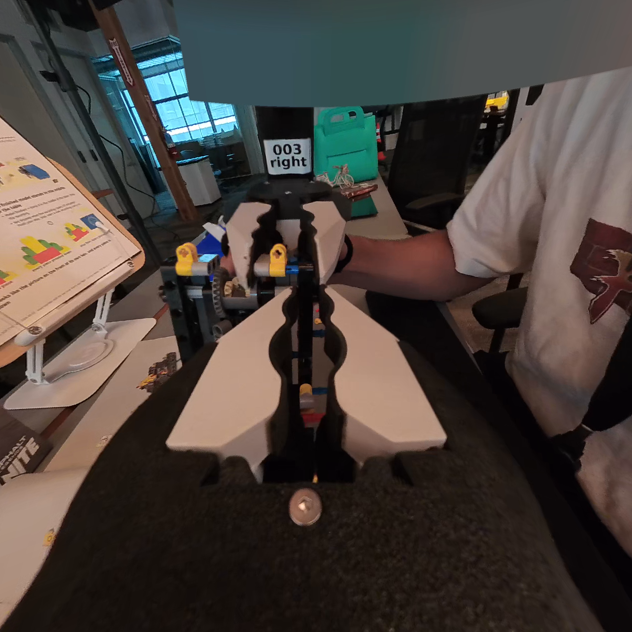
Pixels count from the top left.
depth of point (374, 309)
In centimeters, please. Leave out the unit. 47.0
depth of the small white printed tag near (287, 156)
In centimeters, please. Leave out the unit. 23.7
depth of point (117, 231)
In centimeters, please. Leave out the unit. 52.2
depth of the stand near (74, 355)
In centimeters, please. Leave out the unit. 51.3
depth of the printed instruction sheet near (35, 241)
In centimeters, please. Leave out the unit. 40.0
